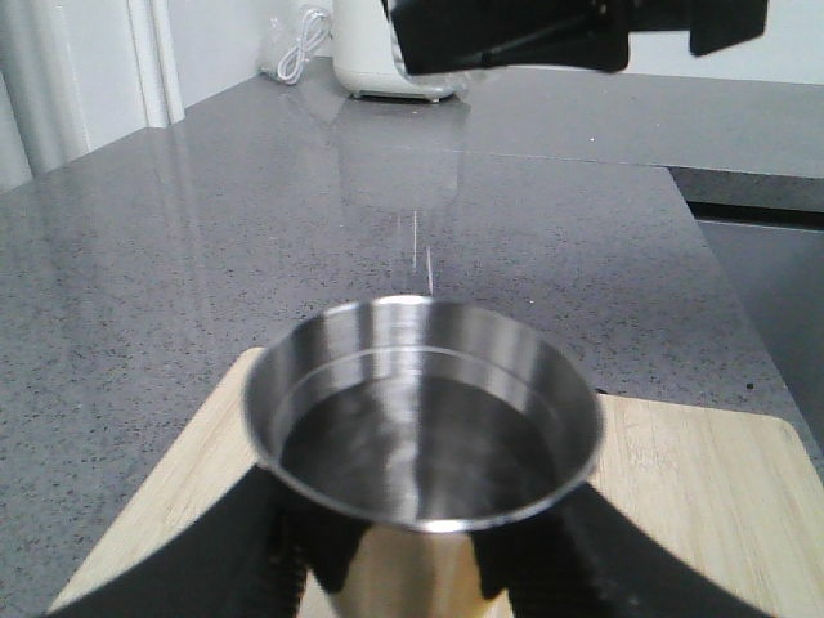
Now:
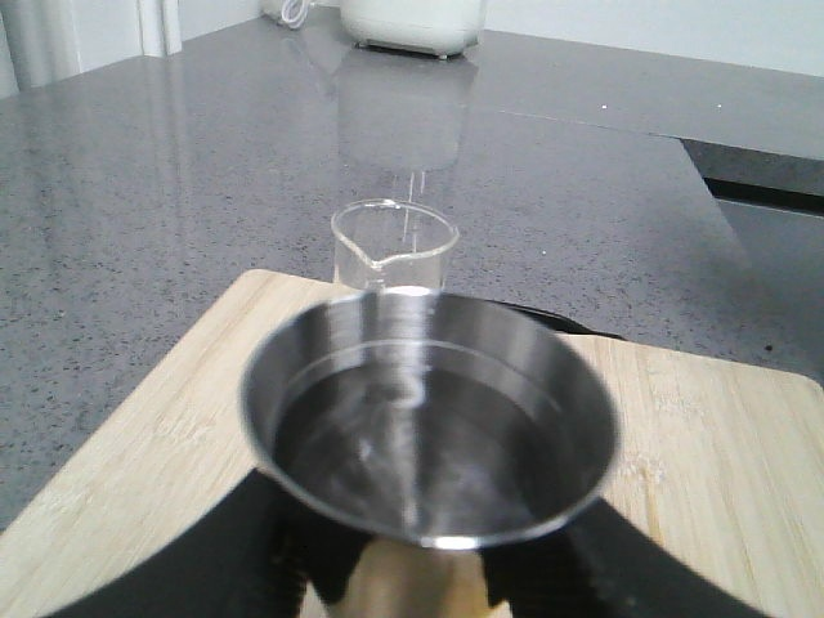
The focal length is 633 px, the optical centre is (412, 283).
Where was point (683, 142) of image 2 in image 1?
[670, 170]
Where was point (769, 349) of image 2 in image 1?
[750, 387]
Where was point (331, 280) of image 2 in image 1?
hidden
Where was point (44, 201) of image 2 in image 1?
[60, 290]
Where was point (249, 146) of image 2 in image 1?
[249, 214]
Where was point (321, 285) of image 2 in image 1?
hidden
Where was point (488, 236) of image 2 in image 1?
[478, 288]
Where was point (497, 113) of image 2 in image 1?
[488, 156]
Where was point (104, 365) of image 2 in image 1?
[119, 454]
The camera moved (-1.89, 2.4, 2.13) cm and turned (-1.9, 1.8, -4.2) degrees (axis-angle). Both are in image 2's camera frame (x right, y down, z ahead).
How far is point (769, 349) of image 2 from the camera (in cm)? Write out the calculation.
Match in image 1: (750, 387)
Lens distortion: small
Without the rotation = (750, 387) rotated by (1.9, -1.8, 4.2) degrees = (716, 387)
Shift in x = 716 - 769 = -53 px
Pixels from centre = 716 - 412 = 304 px
Depth = (focal length * move right - pixels from centre * move ahead) / shift = (633 * (-1.89) - 304 * 2.13) / (-53) = (-1196.37 - 647.52) / (-53) = -1843.89 / (-53) = 34.8 cm
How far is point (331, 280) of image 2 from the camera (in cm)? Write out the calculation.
Match in image 1: hidden, so can't triangulate
Depth ≈ 35.9 cm
